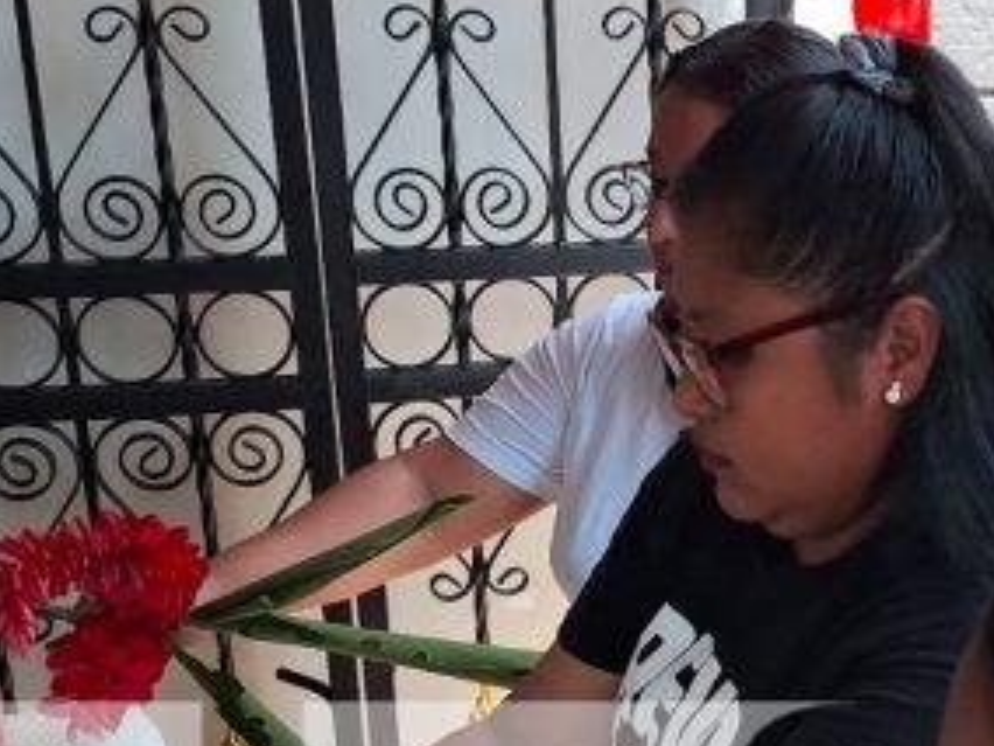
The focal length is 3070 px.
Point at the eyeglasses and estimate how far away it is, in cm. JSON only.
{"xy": [740, 344], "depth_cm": 150.1}
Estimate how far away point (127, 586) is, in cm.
155.0
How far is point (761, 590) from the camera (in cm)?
158.5
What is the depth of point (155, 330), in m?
3.086
